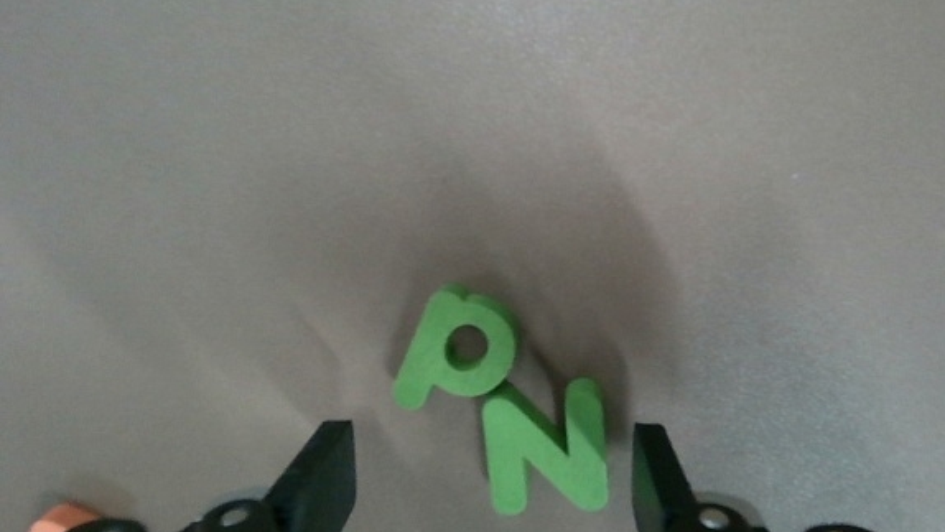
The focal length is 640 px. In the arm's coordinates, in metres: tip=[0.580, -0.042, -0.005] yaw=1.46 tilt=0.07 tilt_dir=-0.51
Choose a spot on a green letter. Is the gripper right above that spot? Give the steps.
Green letter: pixel (521, 437)
Going straight down, the gripper lands at: (492, 472)
Gap right in the image ≈ 0.008 m
Gap up in the image ≈ 0.012 m
Image right, in the arm's axes = (cos(yaw), sin(yaw)) = (cos(1.46), sin(1.46)) = (0.111, 0.994)
Image up, in the arm's axes = (-sin(yaw), cos(yaw)) = (-0.994, 0.111)
Move = gap right × image right + gap up × image up = 0.008 × (0.111, 0.994) + 0.012 × (-0.994, 0.111) = (-0.011, 0.009) m
Goal = tip + move = (0.580, -0.042) + (-0.011, 0.009) = (0.569, -0.033) m
Distance to move = √((-0.011)² + 0.009²) = 0.014 m
Lined up (within 0.02 m)? 0.014 < 0.02, so yes
